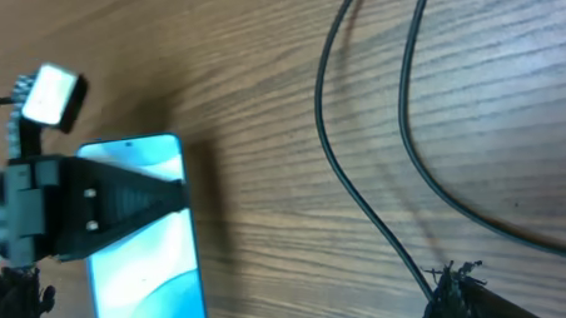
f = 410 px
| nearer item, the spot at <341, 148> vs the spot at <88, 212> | The spot at <88, 212>. |
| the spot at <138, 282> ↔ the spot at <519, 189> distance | 0.245 metres. |
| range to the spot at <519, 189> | 0.241 metres. |
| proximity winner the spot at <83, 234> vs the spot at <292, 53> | The spot at <83, 234>. |
